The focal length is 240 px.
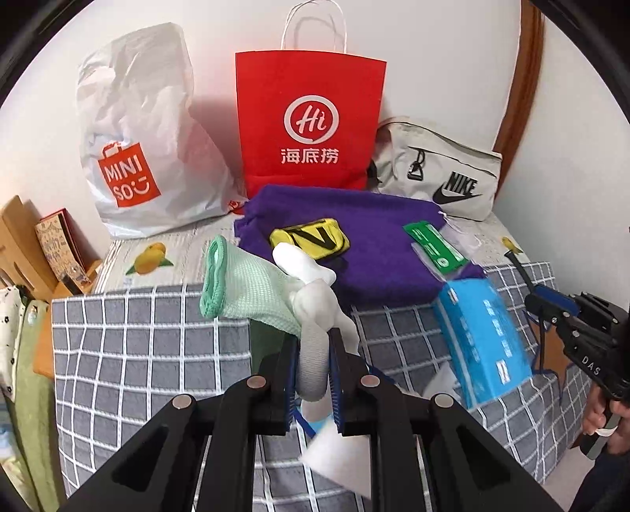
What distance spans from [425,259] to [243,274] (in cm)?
31.4

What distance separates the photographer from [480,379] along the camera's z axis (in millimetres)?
195

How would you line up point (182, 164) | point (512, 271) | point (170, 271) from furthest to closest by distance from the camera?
point (512, 271) → point (170, 271) → point (182, 164)

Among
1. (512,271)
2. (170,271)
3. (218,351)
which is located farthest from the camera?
(512,271)

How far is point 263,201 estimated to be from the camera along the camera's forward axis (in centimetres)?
36.8

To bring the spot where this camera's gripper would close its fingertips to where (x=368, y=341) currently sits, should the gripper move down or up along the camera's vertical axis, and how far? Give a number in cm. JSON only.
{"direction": "down", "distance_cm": 4.3}

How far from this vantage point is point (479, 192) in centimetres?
41.8

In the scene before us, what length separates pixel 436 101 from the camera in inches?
16.18

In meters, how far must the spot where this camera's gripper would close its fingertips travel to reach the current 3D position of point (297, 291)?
0.03

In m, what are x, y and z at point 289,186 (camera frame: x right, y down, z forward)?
(-0.038, -0.151, 0.398)

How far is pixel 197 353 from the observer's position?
23.7cm

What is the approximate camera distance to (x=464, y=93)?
38.9cm

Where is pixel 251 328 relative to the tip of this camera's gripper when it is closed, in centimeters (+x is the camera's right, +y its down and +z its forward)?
(-6.0, 2.0, 10.3)

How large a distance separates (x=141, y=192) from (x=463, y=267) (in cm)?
48.7

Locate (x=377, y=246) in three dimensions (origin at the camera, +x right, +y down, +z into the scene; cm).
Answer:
(10.3, -4.2, 36.6)

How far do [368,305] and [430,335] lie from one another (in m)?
0.09

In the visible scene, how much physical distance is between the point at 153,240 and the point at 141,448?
1.272 ft

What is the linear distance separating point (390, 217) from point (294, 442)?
1.254ft

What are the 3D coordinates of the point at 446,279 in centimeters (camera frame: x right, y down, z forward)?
(20.1, 0.8, 32.1)

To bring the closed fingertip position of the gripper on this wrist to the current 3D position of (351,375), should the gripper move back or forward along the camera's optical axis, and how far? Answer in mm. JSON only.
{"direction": "back", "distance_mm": 50}

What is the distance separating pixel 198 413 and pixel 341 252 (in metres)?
0.30

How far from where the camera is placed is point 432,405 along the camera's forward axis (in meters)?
0.06

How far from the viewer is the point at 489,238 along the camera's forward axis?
0.43 meters

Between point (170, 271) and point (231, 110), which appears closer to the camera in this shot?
point (170, 271)

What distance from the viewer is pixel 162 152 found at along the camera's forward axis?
234 millimetres

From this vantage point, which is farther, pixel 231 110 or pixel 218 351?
pixel 231 110

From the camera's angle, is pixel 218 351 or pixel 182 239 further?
pixel 182 239
